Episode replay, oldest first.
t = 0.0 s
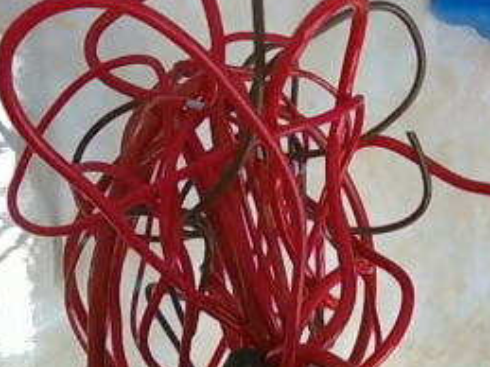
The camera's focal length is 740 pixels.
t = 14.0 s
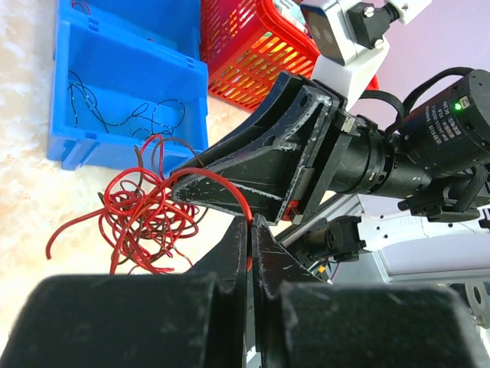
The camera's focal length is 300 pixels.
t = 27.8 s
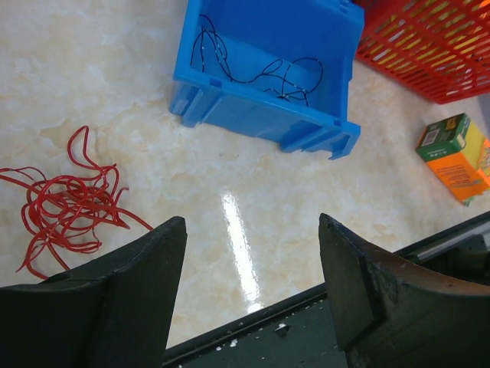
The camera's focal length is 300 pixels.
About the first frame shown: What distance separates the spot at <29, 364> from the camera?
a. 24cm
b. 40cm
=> a. 24cm
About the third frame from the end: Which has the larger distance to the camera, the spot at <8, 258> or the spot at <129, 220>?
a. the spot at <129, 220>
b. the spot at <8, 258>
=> b. the spot at <8, 258>
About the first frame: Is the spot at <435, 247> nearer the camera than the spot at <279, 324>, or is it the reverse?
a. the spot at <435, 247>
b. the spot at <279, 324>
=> b. the spot at <279, 324>
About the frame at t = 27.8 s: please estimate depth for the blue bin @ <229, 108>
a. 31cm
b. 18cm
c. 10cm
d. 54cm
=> a. 31cm
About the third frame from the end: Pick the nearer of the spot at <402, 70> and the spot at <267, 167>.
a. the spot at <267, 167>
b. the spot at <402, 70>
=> a. the spot at <267, 167>
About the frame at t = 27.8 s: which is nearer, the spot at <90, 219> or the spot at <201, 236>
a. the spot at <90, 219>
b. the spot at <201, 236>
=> a. the spot at <90, 219>
